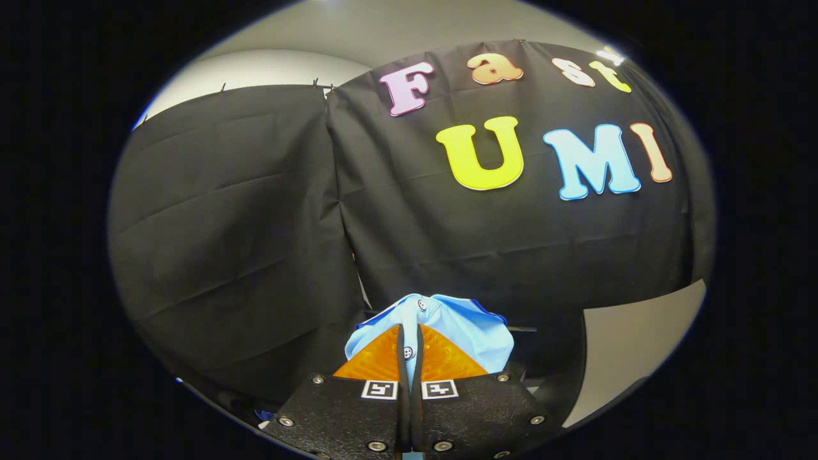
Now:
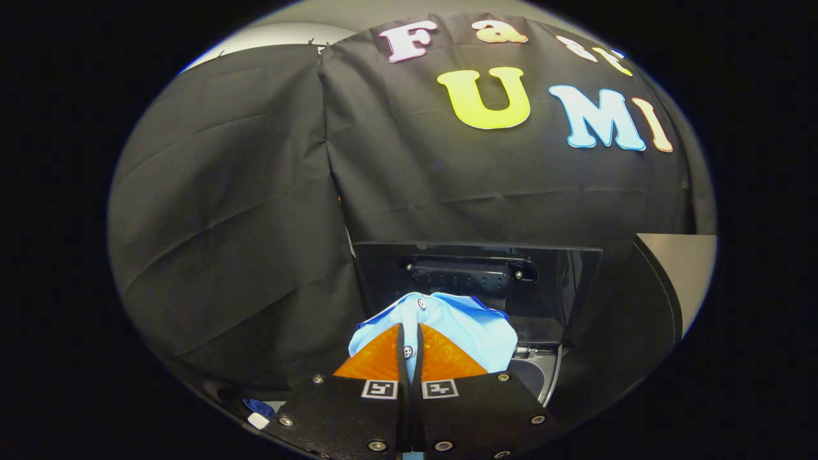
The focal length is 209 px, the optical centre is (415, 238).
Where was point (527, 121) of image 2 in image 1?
[520, 178]
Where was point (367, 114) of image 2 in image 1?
[374, 176]
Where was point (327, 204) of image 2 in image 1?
[342, 260]
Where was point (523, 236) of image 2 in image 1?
[516, 287]
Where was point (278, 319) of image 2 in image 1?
[298, 353]
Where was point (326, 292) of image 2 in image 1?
[341, 333]
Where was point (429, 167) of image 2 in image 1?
[431, 228]
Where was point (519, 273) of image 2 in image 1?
hidden
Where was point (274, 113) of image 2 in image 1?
[289, 172]
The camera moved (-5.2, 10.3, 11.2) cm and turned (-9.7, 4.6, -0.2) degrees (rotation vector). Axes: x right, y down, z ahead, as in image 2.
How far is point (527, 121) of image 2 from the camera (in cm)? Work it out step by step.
Same point in image 1: (520, 178)
Lens distortion: too large to triangulate
Estimated depth ~ 53.5 cm
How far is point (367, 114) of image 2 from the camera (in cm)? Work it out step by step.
Same point in image 1: (374, 176)
Lens distortion: too large to triangulate
Estimated depth ~ 63.3 cm
